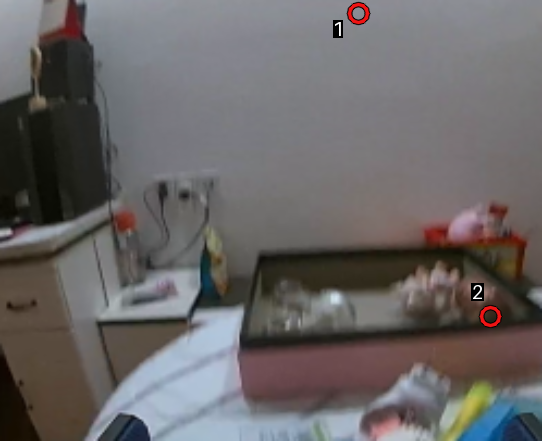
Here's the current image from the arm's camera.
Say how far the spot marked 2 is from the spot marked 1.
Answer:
Around 1.28 m.
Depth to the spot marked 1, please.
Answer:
Around 1.35 m.
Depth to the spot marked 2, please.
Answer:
Around 0.38 m.
